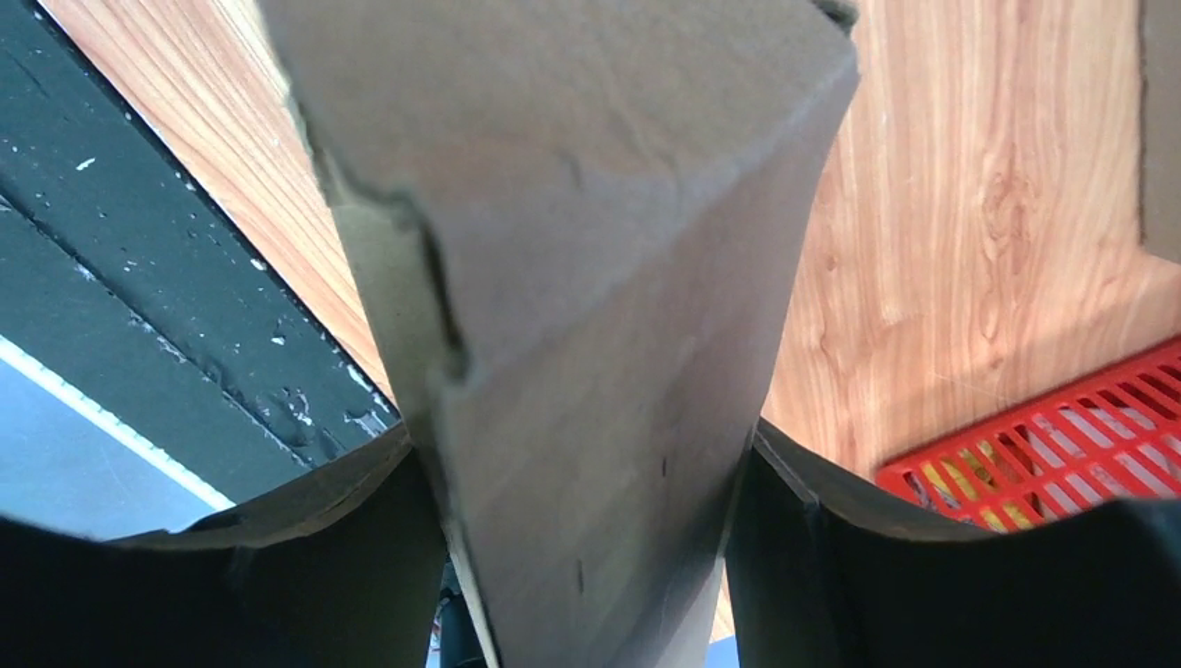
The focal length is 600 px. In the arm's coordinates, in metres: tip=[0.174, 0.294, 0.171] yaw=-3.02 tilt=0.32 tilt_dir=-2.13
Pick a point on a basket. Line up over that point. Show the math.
Basket: at (1080, 448)
Going straight down, the gripper lands at: (506, 174)
Offset right in the picture ~ 0.367 m
Offset up in the picture ~ -0.206 m
Picture right, in the arm's axes = (cos(yaw), sin(yaw)) = (cos(-3.02), sin(-3.02)) = (-0.993, -0.121)
Picture up, in the arm's axes = (-sin(yaw), cos(yaw)) = (0.121, -0.993)
Move = offset right * picture right + offset up * picture up = 0.367 * (-0.993, -0.121) + (-0.206) * (0.121, -0.993) = (-0.389, 0.160) m
New position = tip + move = (0.174, 0.294) + (-0.389, 0.160) = (-0.215, 0.454) m
Length of the move = sqrt((-0.389)**2 + 0.160**2) = 0.421 m
Lined up to begin with (within 0.02 m)? 0.421 >= 0.02, so no
